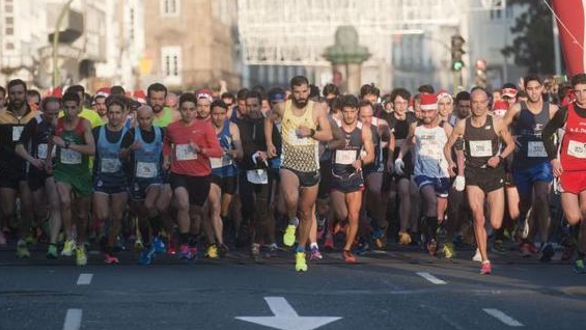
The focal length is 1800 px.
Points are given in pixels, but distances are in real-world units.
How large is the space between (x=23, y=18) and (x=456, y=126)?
51612 mm

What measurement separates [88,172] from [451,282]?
4.27 metres

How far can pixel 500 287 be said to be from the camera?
1546 cm

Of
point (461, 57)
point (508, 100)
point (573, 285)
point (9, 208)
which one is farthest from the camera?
point (461, 57)

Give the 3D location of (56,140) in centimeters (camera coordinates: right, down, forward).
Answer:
(-237, -24, 1802)

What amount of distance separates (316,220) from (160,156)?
3379 mm

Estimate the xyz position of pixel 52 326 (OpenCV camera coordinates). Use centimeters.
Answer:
(-164, 110, 1229)

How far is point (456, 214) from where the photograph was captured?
62.7 feet

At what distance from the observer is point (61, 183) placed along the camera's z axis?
1813 centimetres

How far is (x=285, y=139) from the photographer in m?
17.8

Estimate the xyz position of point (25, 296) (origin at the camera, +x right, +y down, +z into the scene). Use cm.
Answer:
(-216, 106, 1452)

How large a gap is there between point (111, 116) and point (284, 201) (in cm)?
194

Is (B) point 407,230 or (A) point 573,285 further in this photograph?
(B) point 407,230

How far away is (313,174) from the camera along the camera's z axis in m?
17.8

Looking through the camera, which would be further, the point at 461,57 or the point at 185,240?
the point at 461,57

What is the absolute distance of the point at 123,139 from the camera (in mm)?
17891

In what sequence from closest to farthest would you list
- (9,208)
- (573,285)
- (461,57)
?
1. (573,285)
2. (9,208)
3. (461,57)

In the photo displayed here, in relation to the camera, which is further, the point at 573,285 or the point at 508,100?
the point at 508,100

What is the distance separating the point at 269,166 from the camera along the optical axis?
20.8 m

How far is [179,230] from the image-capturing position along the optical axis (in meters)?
18.5

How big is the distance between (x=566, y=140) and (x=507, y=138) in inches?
26.8

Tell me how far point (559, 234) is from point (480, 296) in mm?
6091

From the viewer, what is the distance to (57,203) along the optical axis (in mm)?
18122
